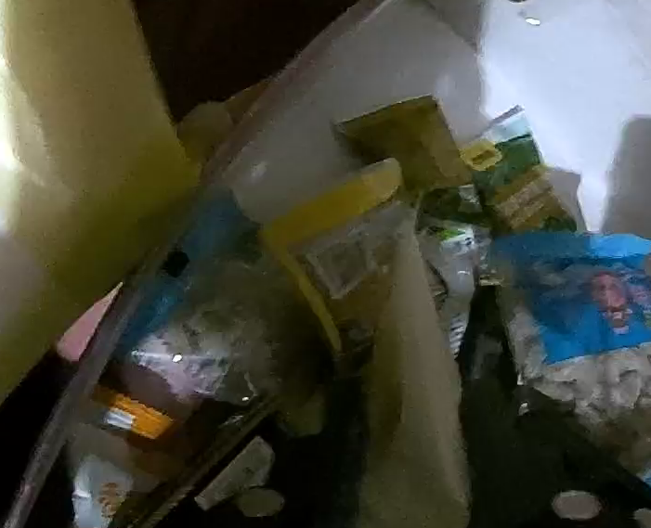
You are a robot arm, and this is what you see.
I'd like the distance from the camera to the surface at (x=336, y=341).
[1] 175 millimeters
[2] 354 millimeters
1
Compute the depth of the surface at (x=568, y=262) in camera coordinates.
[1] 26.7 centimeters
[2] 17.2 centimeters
2
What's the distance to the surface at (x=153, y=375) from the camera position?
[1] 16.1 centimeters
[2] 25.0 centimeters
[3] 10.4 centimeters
1
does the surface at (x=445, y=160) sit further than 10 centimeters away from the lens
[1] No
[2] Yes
2
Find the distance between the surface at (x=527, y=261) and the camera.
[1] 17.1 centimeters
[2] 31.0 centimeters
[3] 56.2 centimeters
1
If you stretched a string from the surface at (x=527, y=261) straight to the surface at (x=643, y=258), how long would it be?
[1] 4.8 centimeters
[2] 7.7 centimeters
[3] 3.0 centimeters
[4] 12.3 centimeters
1
